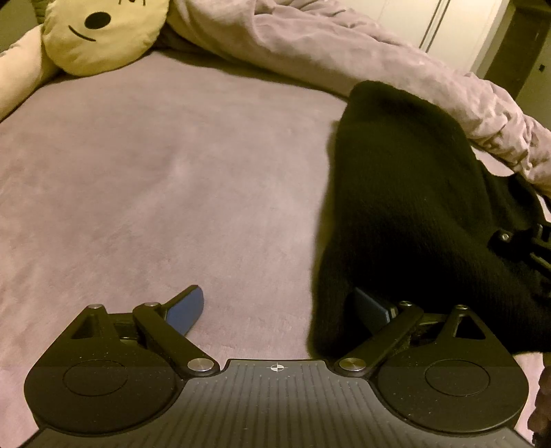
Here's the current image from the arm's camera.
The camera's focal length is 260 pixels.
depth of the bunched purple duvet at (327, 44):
0.331 m
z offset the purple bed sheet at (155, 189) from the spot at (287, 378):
0.131 m
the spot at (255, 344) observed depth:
0.135 m
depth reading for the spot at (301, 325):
0.147 m
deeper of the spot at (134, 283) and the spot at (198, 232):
the spot at (198, 232)
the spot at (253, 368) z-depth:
0.061 m
